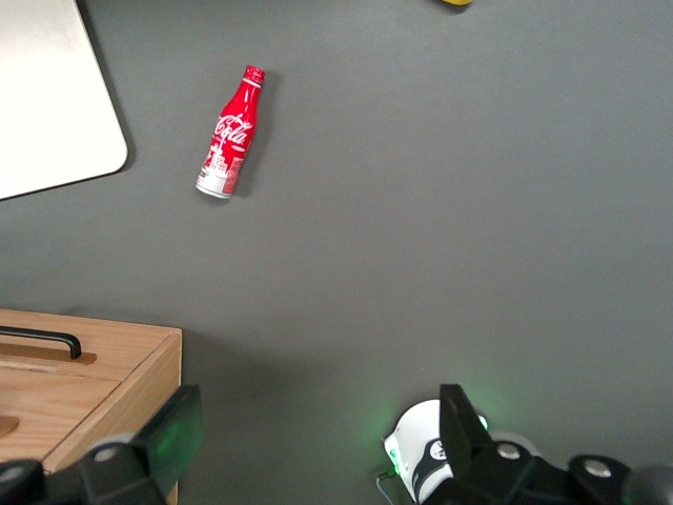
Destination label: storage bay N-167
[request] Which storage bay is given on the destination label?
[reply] The label gives storage bay N-167.
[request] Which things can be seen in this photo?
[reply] The photo shows a red and white bottle, part of a flat pale panel, part of a wooden box with a black handle, a white and black device, part of a small yellow object, and black gripper parts on a grey surface.
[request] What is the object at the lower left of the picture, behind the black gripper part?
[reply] It is a light wooden box-like object with a black handle.
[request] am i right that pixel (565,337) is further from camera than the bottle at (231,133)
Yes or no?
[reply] Yes.
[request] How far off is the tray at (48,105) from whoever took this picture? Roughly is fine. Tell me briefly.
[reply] Close to 59 cm.
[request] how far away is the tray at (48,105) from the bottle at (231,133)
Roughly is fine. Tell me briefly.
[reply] roughly 28 cm
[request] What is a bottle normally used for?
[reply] Holding a drink
